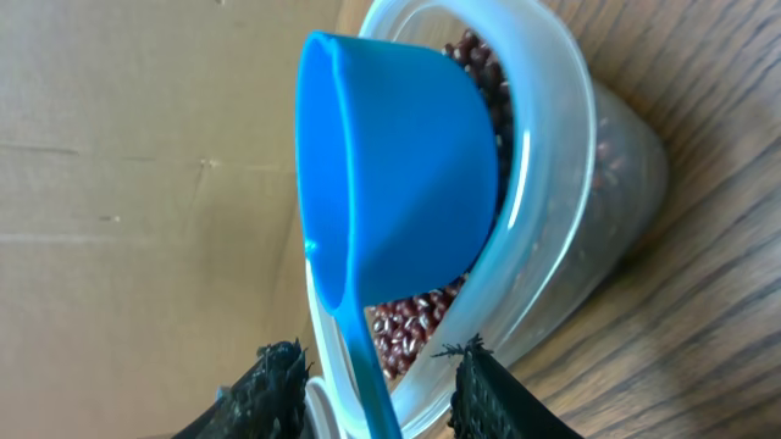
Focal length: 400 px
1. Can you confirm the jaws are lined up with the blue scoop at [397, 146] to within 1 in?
Nope.
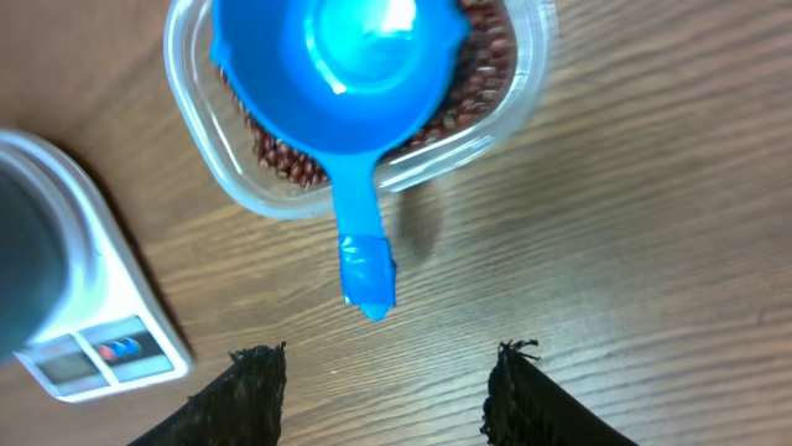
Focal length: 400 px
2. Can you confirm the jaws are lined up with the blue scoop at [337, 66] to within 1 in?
Nope.
